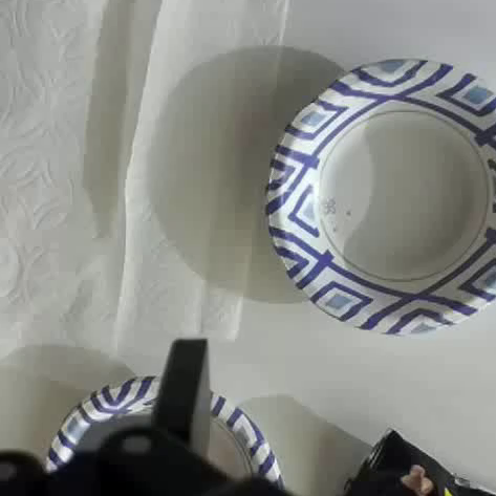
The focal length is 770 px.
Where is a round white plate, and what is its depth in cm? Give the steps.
Pixel: (406, 178)
Opposite edges: (321, 93), (488, 301)
Size in pixels = √((488 − 321)² + (301 − 93)²) = 267 px
Actual size ≈ 14.5 cm
Distance from the camera = focal length × actual size ÷ size in pixels = 770 × 14.5 ÷ 267 = 41.8 cm
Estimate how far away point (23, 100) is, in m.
0.461
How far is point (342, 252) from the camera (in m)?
0.459
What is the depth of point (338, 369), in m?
0.474
